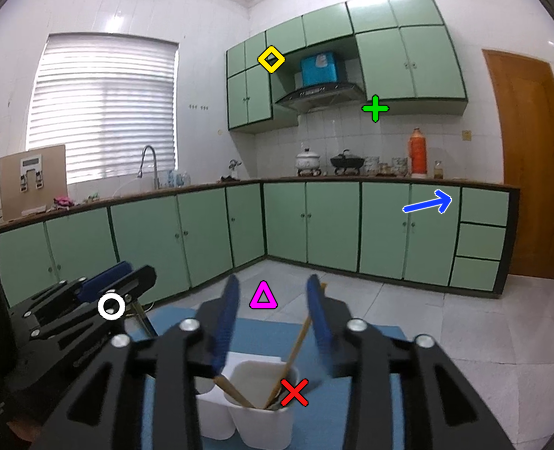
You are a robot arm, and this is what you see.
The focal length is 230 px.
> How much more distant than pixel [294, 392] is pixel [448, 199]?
1.00 meters
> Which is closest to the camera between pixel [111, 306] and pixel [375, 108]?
Pixel [111, 306]
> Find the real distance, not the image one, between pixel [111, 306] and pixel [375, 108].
1.98 meters
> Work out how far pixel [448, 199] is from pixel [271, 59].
1.94 meters
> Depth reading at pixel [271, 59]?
1.84 meters
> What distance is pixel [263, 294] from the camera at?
1.62 meters
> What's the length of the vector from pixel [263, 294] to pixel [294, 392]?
1.48 meters
